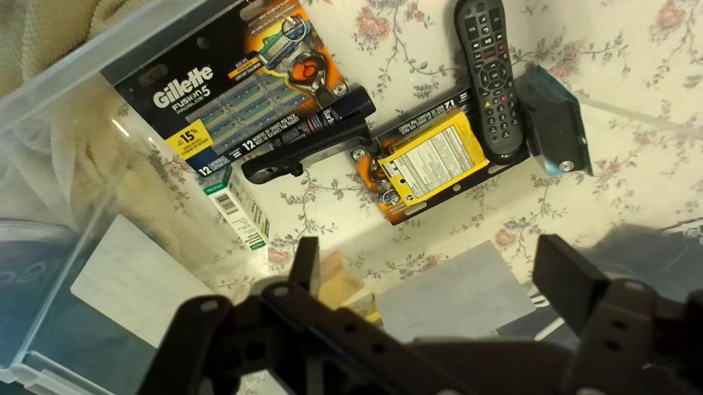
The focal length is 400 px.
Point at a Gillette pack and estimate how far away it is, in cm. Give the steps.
Location: (219, 93)
Endpoints: (149, 125), (313, 26)
Size in pixels = sqrt((313 - 149)**2 + (125 - 26)**2) = 192 px
Real size ~ 20.0 cm
Depth = focal length * real size / size in pixels = 400 * 20.0 / 192 = 41.7 cm
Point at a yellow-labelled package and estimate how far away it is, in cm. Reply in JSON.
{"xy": [434, 156], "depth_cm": 46.6}
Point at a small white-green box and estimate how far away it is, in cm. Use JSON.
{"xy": [235, 211], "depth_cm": 48.1}
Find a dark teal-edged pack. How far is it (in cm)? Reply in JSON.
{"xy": [555, 120], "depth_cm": 41.0}
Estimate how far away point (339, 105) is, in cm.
44.2
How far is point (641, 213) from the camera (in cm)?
60.3
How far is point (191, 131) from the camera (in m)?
0.437
